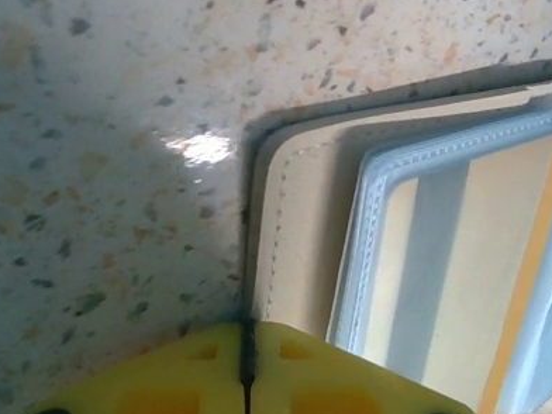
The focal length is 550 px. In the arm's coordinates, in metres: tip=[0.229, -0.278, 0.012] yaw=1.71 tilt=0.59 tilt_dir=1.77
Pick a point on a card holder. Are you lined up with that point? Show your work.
Card holder: pixel (296, 223)
Going straight down, the gripper lands at: (240, 343)
Offset right in the image ≈ 0.008 m
Offset up in the image ≈ 0.024 m
Image right, in the arm's axes = (cos(yaw), sin(yaw)) = (cos(1.71), sin(1.71)) = (-0.139, 0.990)
Image up, in the arm's axes = (-sin(yaw), cos(yaw)) = (-0.990, -0.139)
Move = offset right × image right + offset up × image up = 0.008 × (-0.139, 0.990) + 0.024 × (-0.990, -0.139) = (-0.025, 0.005) m
Target = tip + move = (0.229, -0.278) + (-0.025, 0.005) = (0.204, -0.273) m
Distance to move = √((-0.025)² + 0.005²) = 0.025 m
Lined up (within 0.02 m)? 0.025 ≥ 0.02, so no
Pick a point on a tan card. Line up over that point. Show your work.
Tan card: pixel (480, 238)
Going straight down, the gripper lands at: (240, 343)
Offset right in the image ≈ 0.049 m
Offset up in the image ≈ 0.010 m
Image right, in the arm's axes = (cos(yaw), sin(yaw)) = (cos(1.71), sin(1.71)) = (-0.139, 0.990)
Image up, in the arm's axes = (-sin(yaw), cos(yaw)) = (-0.990, -0.139)
Move = offset right × image right + offset up × image up = 0.049 × (-0.139, 0.990) + 0.010 × (-0.990, -0.139) = (-0.017, 0.047) m
Target = tip + move = (0.229, -0.278) + (-0.017, 0.047) = (0.212, -0.231) m
Distance to move = √((-0.017)² + 0.047²) = 0.050 m
Lined up before the move (within 0.02 m)? 0.050 ≥ 0.02, so no
